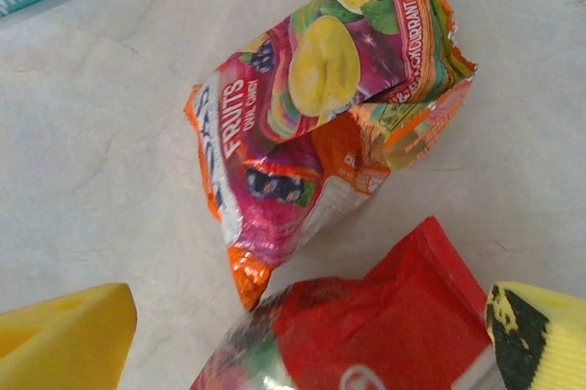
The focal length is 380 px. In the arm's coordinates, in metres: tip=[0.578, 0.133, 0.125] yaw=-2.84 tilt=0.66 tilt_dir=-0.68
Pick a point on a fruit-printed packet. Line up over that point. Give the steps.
Fruit-printed packet: at (348, 91)
Spot straight below the gripper: (392, 244)
Offset right in the image ≈ -0.002 m
Offset up in the image ≈ 0.062 m
Image right, in the arm's axes = (cos(yaw), sin(yaw)) = (cos(-2.84), sin(-2.84)) = (-0.955, -0.297)
Image up, in the arm's axes = (-sin(yaw), cos(yaw)) = (0.297, -0.955)
Move = offset right × image right + offset up × image up = -0.002 × (-0.955, -0.297) + 0.062 × (0.297, -0.955) = (0.020, -0.059) m
New position = tip + move = (0.578, 0.133) + (0.020, -0.059) = (0.598, 0.074) m
Length of the move = √(0.020² + (-0.059)²) = 0.062 m
Lined up to begin with (within 0.02 m)? 0.062 ≥ 0.02, so no
